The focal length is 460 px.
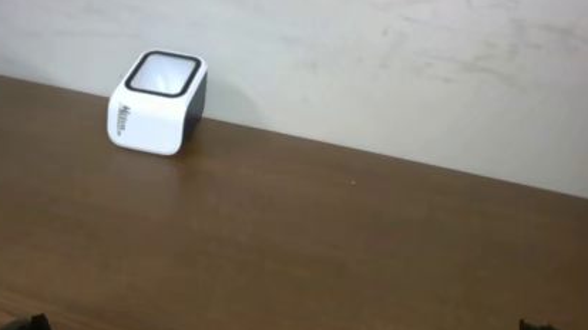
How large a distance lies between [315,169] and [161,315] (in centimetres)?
28.5

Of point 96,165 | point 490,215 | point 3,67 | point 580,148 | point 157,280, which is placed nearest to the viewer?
point 157,280

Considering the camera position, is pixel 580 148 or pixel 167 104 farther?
pixel 580 148

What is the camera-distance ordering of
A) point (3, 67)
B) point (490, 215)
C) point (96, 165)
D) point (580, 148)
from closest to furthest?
point (96, 165) → point (490, 215) → point (580, 148) → point (3, 67)

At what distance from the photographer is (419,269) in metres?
0.413

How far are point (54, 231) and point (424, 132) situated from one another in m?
0.446

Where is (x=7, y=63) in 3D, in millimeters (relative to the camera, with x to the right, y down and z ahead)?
(-427, -152, 670)

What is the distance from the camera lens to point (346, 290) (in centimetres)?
37.1

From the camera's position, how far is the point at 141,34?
617mm

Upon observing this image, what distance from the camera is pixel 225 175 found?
510mm

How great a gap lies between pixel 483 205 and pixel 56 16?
23.93 inches

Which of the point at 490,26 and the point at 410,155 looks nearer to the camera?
the point at 490,26

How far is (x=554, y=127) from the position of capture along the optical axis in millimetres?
577

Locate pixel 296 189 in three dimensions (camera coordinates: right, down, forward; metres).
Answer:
(0.003, 0.028, 0.506)

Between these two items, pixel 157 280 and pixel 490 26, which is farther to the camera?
pixel 490 26

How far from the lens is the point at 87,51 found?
0.640 meters

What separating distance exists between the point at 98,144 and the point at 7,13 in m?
0.279

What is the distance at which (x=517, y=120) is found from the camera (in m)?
0.580

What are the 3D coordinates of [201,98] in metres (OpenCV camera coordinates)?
(-0.120, -0.085, 0.595)

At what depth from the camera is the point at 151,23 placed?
608 millimetres

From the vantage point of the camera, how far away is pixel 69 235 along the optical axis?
0.376 m

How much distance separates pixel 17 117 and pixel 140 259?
1.061ft

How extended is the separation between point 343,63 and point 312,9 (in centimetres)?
7.6
